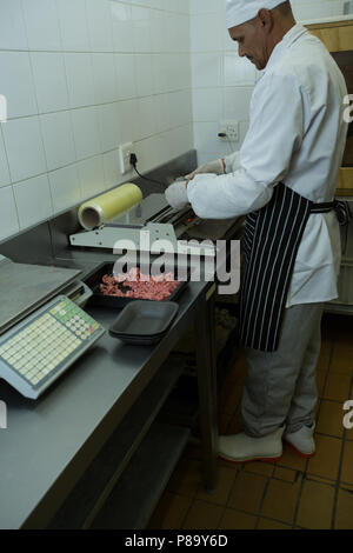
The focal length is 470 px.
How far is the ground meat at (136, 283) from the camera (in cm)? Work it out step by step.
Edge pixels: (101, 280), (176, 288)
Real span ≈ 20.8 cm
Apparent span = sqrt((176 - 101)^2 + (288 - 280)^2) = 75 px
Depth = focal length * real span / apparent span = 470 * 20.8 / 75 = 130.3 cm
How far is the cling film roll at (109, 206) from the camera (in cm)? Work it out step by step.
Edge pixels: (78, 221), (141, 190)
Real span ≈ 23.4 cm
Apparent span = sqrt((141 - 78)^2 + (221 - 190)^2) = 70 px
Depth = focal length * real span / apparent span = 470 * 23.4 / 70 = 157.1 cm
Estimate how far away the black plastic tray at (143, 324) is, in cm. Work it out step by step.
Edge pixels: (113, 321), (173, 323)
Real span ≈ 13.9 cm
Apparent span = sqrt((173 - 113)^2 + (323 - 321)^2) = 60 px
Depth = focal length * real span / apparent span = 470 * 13.9 / 60 = 108.9 cm
